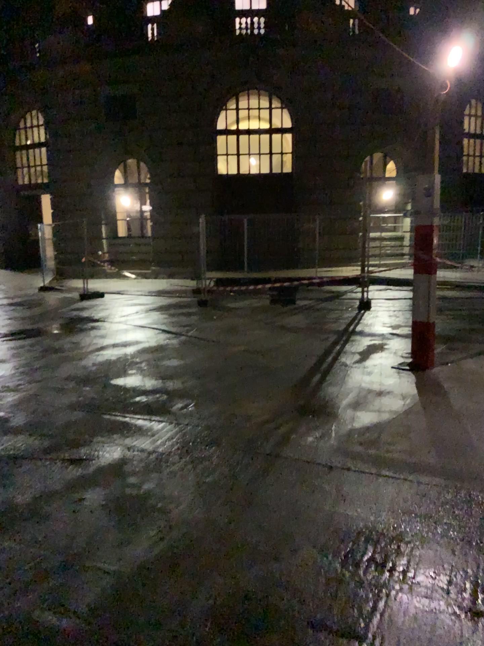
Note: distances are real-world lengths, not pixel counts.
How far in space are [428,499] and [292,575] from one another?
100cm

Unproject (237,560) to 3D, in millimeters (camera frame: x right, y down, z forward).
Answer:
(-17, 1055, 2324)

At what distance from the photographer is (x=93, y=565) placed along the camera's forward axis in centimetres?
227

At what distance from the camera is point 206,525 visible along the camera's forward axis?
2.61 metres

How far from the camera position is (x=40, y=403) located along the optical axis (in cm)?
445

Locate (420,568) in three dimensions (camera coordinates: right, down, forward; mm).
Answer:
(761, 1064, 2273)

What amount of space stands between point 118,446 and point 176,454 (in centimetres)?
41

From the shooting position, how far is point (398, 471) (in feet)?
10.4

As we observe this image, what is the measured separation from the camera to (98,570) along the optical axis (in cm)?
225

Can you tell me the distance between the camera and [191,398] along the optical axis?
4.61 metres

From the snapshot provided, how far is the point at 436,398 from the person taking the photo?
15.0ft

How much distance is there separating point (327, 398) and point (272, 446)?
3.78ft

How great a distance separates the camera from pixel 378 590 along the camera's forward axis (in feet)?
6.99

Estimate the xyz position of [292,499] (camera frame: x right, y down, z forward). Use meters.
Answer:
(0.27, 0.97, 2.85)

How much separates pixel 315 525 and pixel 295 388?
2.32 metres

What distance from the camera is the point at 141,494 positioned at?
292 centimetres

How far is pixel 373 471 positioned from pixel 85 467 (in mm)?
1727
